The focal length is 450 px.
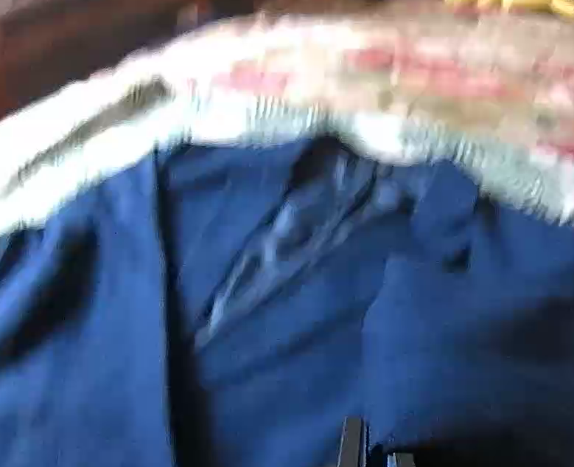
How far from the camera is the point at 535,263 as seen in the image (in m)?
0.266

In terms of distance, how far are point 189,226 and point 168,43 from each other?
90.3 centimetres

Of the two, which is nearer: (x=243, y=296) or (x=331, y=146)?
(x=243, y=296)

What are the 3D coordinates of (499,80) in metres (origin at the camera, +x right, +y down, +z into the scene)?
(0.368, -0.292, 0.728)

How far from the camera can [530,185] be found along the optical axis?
38.7 centimetres

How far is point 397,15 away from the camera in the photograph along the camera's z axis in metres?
1.219

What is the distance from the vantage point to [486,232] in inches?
12.07

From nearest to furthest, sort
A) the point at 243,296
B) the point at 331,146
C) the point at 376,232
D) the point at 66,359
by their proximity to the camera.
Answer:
the point at 66,359, the point at 243,296, the point at 376,232, the point at 331,146

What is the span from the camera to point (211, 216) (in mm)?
367

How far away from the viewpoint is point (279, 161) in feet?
1.356

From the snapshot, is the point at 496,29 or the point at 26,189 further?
the point at 496,29

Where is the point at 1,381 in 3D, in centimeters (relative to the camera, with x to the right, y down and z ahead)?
(-16.8, 7.3, 21.4)

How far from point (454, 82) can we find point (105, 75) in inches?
27.41

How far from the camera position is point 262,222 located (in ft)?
1.155

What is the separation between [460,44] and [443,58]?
0.668 ft

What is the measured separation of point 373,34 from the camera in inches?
41.11

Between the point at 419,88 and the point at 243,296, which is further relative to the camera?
the point at 419,88

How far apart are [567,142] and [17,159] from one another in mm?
698

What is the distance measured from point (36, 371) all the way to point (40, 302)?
0.054m

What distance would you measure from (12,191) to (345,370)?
1.458ft

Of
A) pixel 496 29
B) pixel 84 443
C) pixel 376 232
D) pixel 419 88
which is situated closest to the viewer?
pixel 84 443

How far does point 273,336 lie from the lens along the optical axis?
25.6 cm

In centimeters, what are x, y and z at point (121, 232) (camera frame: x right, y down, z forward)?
(-13.0, -0.5, 34.1)
